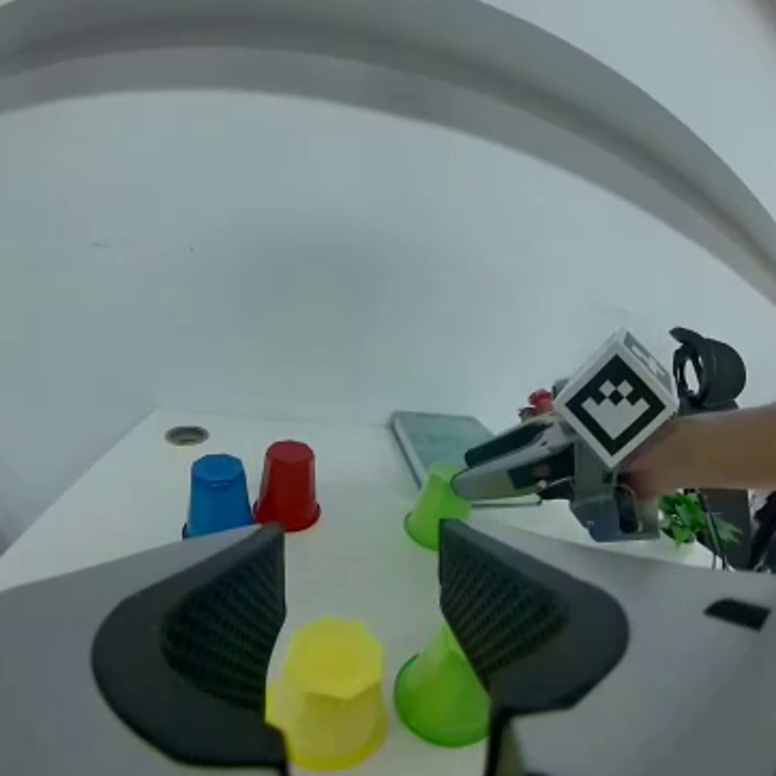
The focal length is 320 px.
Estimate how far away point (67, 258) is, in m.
0.45
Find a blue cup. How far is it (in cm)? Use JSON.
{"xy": [219, 498], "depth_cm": 25.5}
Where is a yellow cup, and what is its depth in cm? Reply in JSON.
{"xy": [333, 648], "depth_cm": 12.8}
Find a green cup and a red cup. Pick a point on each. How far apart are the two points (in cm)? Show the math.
Green cup: pixel (438, 502), depth ≈ 30.6 cm
Red cup: pixel (286, 502), depth ≈ 30.5 cm
Difference across the image ≈ 15.2 cm
Depth difference = 30.6 - 30.5 = 0.1 cm
Straight-line distance = √(difference across the image² + depth difference²) = √(15.2² + 0.1²) = 15.2 cm
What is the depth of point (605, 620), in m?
0.04
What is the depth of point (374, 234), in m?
0.53
